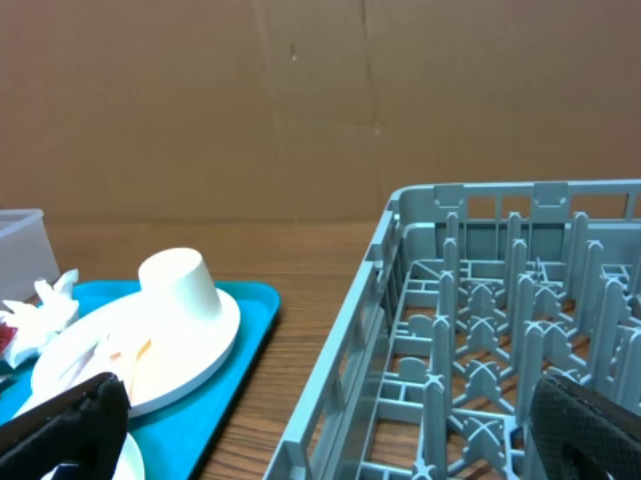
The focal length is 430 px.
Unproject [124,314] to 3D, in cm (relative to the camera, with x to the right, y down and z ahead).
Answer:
(-20.4, 7.8, 45.6)

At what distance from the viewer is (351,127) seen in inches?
23.36

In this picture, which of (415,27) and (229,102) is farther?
(229,102)

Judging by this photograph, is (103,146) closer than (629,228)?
No

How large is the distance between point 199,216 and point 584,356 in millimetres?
589

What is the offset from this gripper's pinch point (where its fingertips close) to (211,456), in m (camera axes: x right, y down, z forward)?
(-0.078, 0.118, 0.210)

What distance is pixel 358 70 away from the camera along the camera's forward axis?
1.827ft

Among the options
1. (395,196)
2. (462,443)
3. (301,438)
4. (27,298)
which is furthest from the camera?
(27,298)

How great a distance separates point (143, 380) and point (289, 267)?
0.738ft

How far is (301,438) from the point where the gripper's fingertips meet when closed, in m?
0.104

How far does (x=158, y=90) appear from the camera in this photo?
64.9 cm

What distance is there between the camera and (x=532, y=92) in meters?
0.512

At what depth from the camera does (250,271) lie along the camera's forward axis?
1.811ft

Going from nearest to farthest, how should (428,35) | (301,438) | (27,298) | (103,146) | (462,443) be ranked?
(301,438) < (462,443) < (428,35) < (27,298) < (103,146)

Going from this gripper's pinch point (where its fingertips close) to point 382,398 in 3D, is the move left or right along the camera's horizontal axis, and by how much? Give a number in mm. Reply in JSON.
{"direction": "right", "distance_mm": 43}

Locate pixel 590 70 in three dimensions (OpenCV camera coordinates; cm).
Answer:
(31.0, -19.5, 48.4)

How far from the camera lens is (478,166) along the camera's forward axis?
56.9 cm

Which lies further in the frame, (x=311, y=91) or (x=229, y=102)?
(x=229, y=102)

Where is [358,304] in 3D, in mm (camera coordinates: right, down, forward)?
(24, 41, 275)

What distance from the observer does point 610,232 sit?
399 millimetres

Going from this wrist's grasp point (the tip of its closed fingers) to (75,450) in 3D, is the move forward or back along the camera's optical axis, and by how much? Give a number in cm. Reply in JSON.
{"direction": "back", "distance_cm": 1.7}

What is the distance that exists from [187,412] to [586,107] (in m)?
0.537

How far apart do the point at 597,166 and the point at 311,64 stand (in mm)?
385

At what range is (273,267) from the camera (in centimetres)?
55.4

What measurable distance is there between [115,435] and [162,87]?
64.5 centimetres

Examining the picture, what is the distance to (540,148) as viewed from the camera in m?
0.537

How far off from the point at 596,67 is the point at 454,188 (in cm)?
23.4
